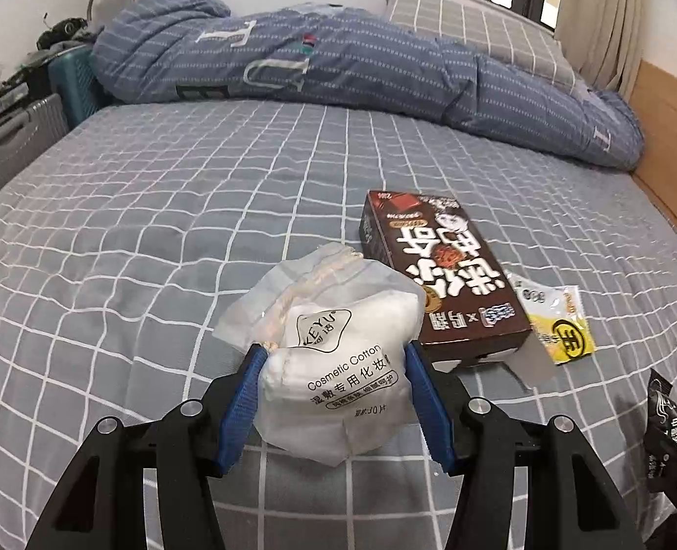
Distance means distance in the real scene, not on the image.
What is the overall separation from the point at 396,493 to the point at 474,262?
16.3 cm

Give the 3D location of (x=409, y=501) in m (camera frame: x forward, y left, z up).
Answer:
(0.131, -0.040, -0.127)

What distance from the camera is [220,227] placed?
0.267 metres

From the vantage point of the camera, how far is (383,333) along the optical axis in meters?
0.112

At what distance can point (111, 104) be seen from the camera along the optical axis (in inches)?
24.81

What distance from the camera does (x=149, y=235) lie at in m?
0.250

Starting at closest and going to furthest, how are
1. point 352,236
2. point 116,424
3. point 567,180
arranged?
point 116,424 < point 352,236 < point 567,180

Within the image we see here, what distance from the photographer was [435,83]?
1.795 feet

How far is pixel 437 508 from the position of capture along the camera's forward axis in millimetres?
127

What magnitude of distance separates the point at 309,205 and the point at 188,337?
185mm

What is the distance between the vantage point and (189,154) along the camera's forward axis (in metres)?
0.398

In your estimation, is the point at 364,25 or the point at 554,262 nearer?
the point at 554,262

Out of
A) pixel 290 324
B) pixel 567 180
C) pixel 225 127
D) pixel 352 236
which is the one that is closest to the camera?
pixel 290 324

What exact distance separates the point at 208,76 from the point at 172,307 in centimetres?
65.7

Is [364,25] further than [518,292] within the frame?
Yes

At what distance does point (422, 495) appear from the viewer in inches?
5.28

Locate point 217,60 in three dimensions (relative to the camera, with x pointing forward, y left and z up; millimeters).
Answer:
(540, 284, 511)

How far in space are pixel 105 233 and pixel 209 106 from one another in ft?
1.626

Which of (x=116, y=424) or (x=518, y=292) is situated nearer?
(x=116, y=424)

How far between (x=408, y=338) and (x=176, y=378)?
0.139 m

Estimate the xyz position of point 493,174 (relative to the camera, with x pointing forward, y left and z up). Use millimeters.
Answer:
(476, -282, 184)

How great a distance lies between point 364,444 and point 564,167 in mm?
891

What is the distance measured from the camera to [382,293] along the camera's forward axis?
0.128 meters
